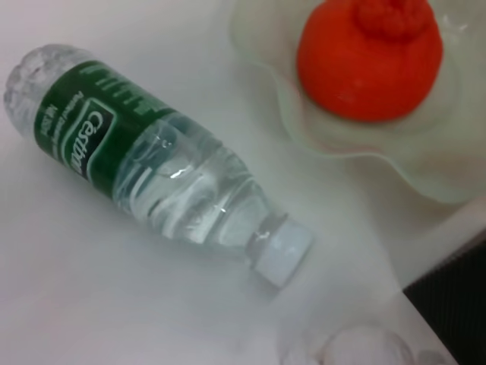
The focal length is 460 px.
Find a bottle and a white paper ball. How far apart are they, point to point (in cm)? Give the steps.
Bottle: at (153, 160), depth ≈ 22.2 cm
White paper ball: at (364, 349), depth ≈ 24.2 cm
Offset across the image ≈ 14.5 cm
Depth offset = 24.2 - 22.2 = 2.0 cm
Straight-line distance = sqrt(offset across the image^2 + depth offset^2) = sqrt(14.5^2 + 2.0^2) = 14.6 cm
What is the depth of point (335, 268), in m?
0.260
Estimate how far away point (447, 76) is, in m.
0.317
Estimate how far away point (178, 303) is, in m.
0.249
